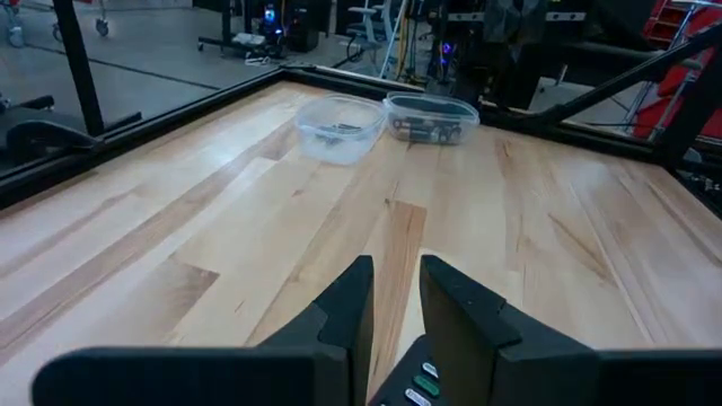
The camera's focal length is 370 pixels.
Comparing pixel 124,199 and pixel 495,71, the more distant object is pixel 495,71.
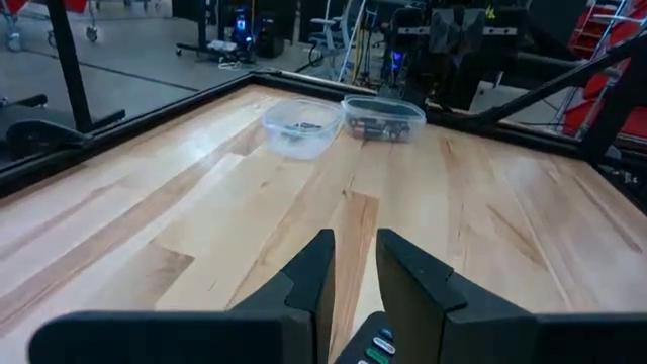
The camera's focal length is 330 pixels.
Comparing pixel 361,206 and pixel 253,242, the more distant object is pixel 361,206.
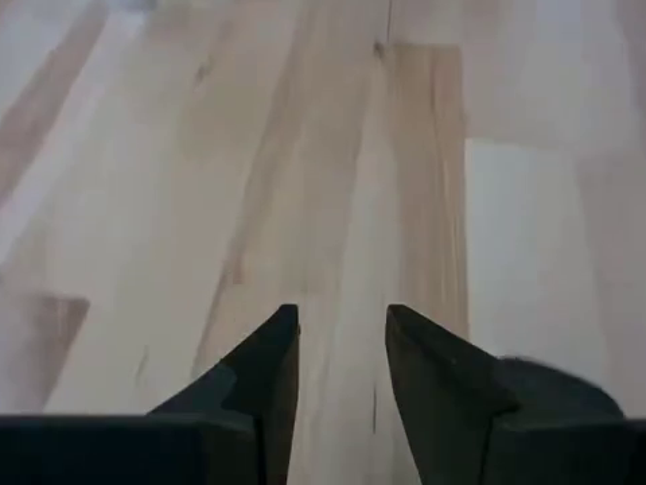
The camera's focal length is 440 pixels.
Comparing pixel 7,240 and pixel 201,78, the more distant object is pixel 201,78.
